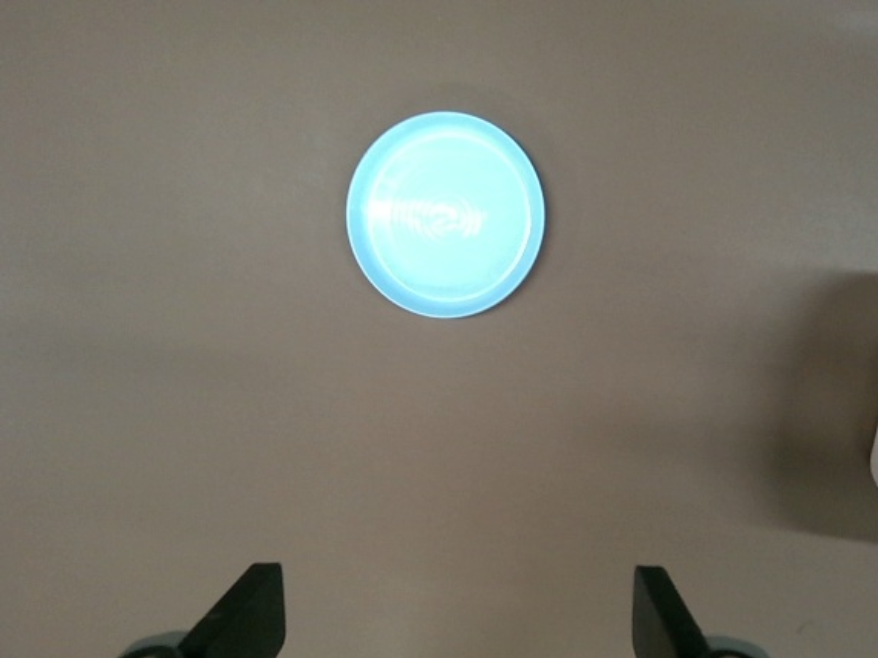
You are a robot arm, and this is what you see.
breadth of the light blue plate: 7 in
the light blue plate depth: 22 in
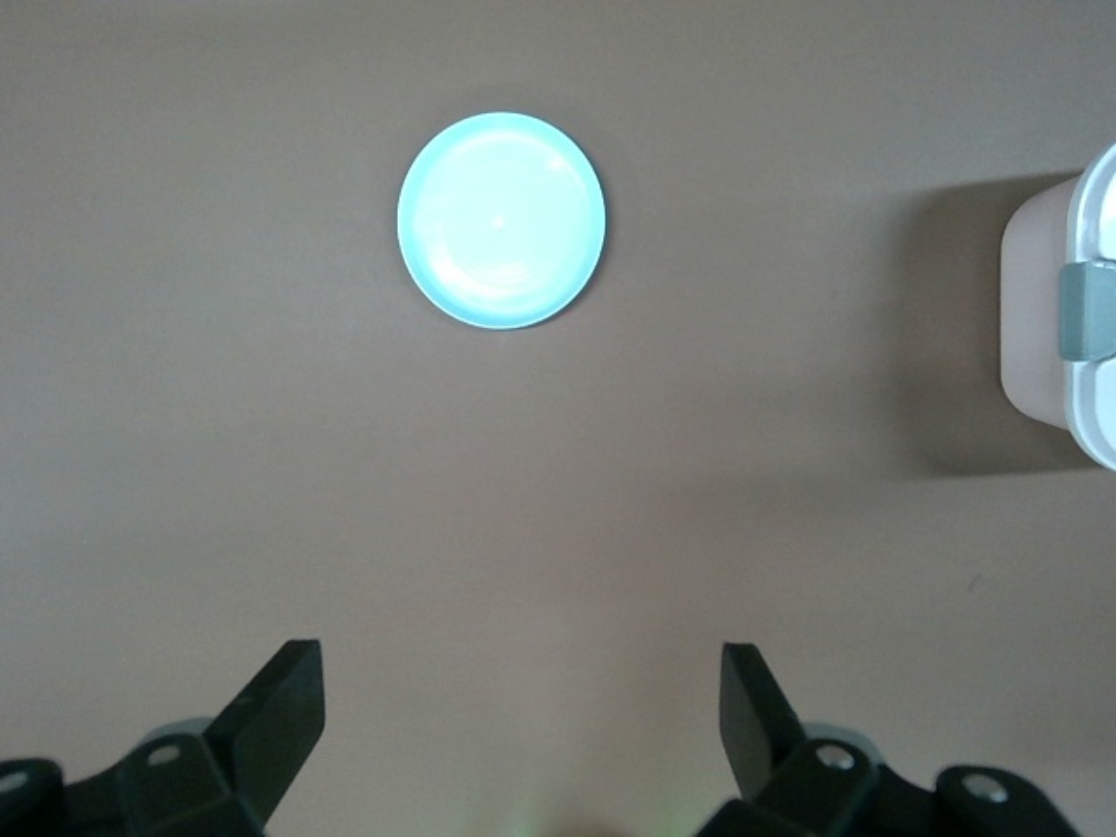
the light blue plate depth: 24 in
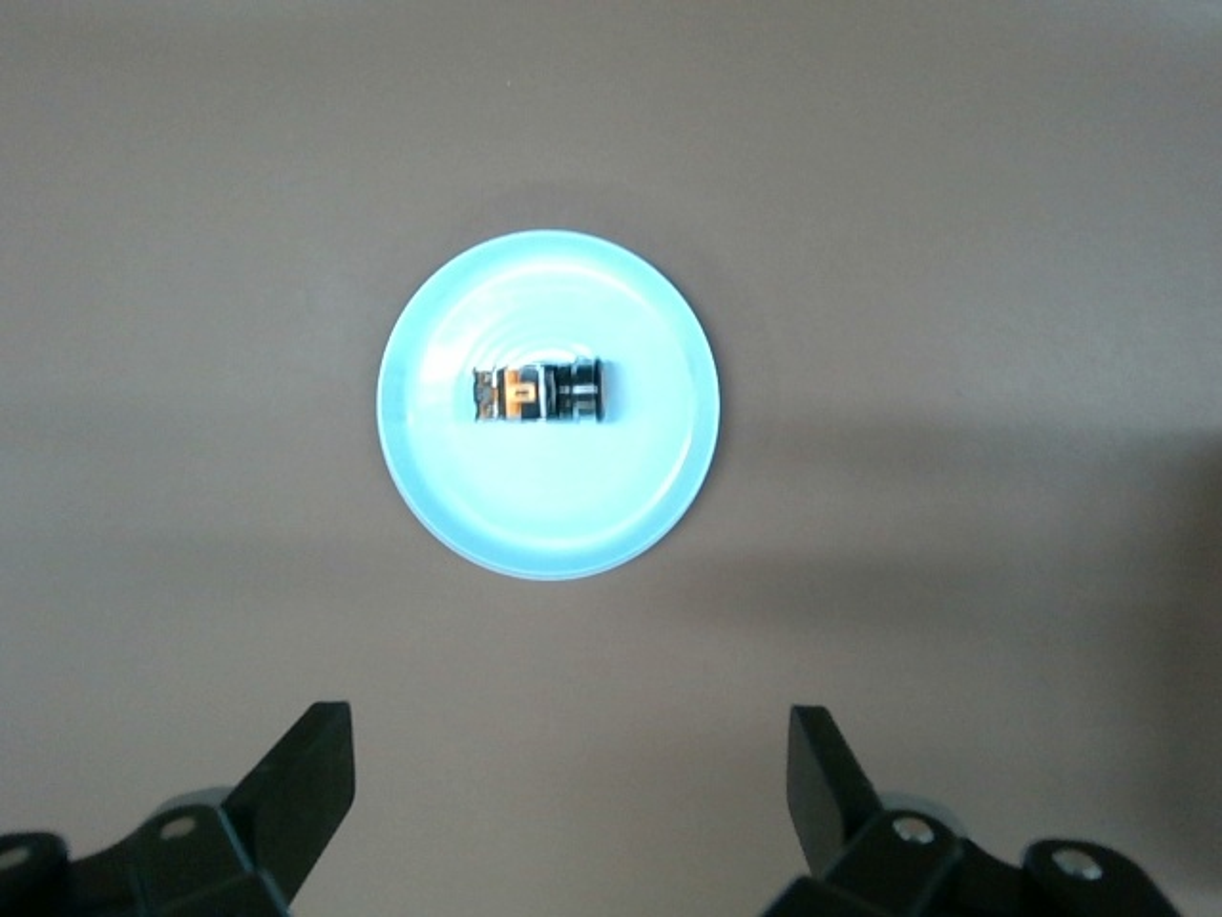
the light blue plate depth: 16 in
